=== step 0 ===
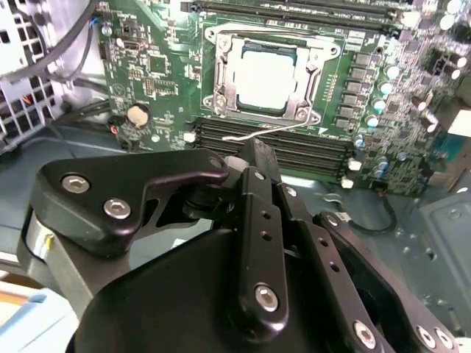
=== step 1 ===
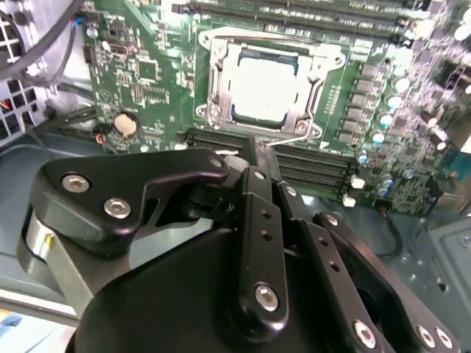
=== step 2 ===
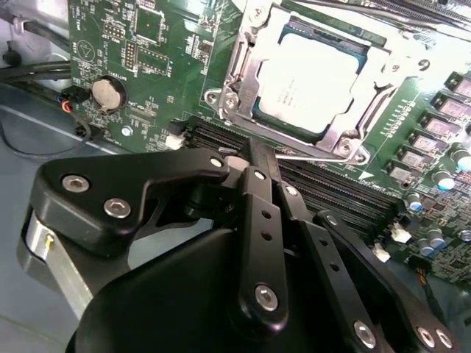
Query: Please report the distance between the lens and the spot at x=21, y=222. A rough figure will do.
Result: approx. 15 centimeters
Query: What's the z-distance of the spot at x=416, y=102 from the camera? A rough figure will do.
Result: approx. 15 centimeters
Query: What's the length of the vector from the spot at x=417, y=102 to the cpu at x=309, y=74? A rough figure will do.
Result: approx. 6 centimeters
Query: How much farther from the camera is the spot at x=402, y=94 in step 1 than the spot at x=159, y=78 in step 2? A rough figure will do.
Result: 3 centimeters
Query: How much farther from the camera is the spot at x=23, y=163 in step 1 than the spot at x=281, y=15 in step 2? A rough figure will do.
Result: 13 centimeters
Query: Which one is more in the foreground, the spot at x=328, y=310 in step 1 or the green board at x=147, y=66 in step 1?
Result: the spot at x=328, y=310 in step 1
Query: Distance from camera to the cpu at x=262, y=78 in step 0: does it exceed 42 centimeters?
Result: no
